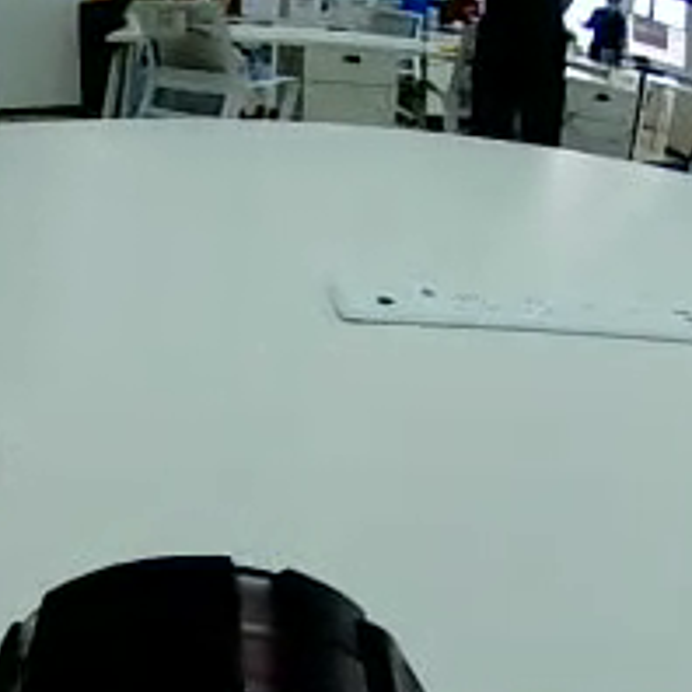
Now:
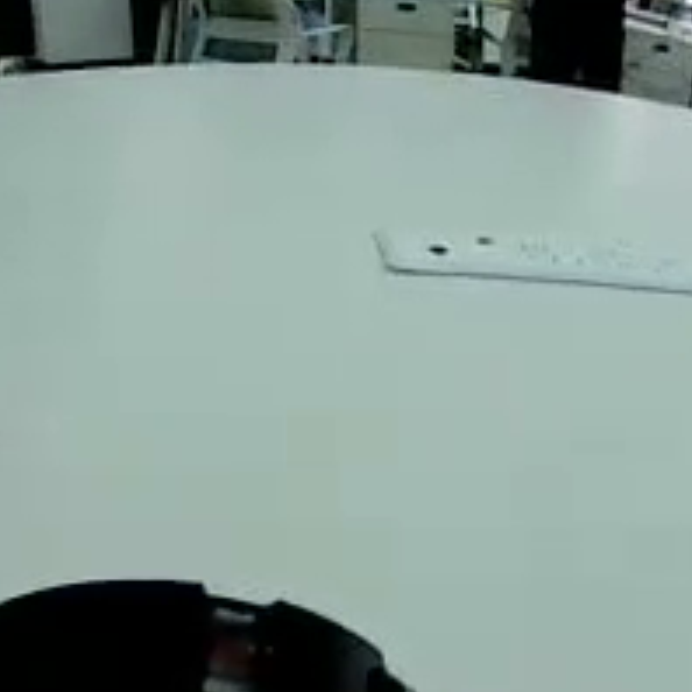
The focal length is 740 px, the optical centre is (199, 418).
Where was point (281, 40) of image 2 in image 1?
[228, 90]
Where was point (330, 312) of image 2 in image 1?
[293, 356]
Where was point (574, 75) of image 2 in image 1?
[514, 124]
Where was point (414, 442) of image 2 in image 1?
[374, 469]
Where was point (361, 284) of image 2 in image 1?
[316, 331]
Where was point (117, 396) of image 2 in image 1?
[106, 430]
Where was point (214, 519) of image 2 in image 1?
[203, 536]
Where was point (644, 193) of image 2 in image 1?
[581, 243]
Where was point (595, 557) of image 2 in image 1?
[538, 563]
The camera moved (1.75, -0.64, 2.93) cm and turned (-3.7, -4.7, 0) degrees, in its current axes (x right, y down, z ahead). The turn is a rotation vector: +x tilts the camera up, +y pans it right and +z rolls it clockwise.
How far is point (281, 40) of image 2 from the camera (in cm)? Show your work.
Same point in image 1: (228, 90)
Lens distortion: too large to triangulate
Depth by eye ≈ 240.8 cm
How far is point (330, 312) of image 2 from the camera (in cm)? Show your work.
Same point in image 1: (293, 356)
Lens distortion: small
Without the rotation = (293, 356) rotated by (3.7, 4.7, 0) degrees = (356, 306)
Disparity in x = 356 - 330 = 26 px
Pixels from centre = 356 - 199 = 157 px
Depth = (focal length × move right - pixels from centre × move ahead) / disparity = (740 × 1.75 - 157 × 2.93) / 26 = (1295 - 460.01) / 26 = 834.99 / 26 = 32.1 cm
